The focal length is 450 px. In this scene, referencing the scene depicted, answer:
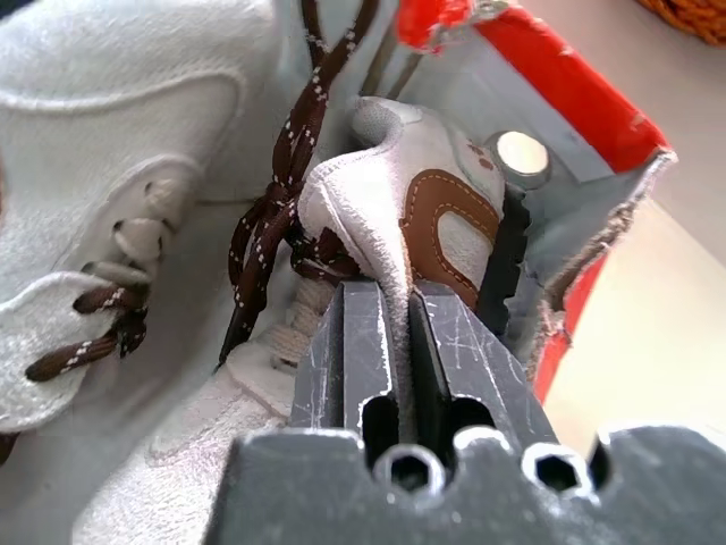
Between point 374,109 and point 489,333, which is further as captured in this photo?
point 374,109

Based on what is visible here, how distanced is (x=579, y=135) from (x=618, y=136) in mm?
12

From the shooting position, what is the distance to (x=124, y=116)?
0.095 metres

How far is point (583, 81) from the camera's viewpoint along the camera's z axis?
12.2 centimetres

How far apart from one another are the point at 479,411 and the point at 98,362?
9.3 centimetres

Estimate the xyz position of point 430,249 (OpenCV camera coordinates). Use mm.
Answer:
(18, -6, 109)

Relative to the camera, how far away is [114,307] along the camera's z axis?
0.107 m

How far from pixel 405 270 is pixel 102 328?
73 mm

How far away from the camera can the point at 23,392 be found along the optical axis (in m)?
0.093

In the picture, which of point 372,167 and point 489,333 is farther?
point 372,167

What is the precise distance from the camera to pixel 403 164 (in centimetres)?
11.2

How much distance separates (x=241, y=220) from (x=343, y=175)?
0.189ft

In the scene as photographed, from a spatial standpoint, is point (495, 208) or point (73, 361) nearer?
point (73, 361)

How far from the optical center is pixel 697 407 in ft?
0.609

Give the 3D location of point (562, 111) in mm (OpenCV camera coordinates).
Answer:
(61, -48, 132)

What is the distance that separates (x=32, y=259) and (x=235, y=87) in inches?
2.43

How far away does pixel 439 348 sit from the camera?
0.236 ft

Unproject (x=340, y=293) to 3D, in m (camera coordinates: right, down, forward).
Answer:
(-0.003, 0.004, 0.091)

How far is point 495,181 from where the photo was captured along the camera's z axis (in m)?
0.143

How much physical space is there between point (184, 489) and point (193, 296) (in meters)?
0.073

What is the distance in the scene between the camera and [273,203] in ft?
0.366
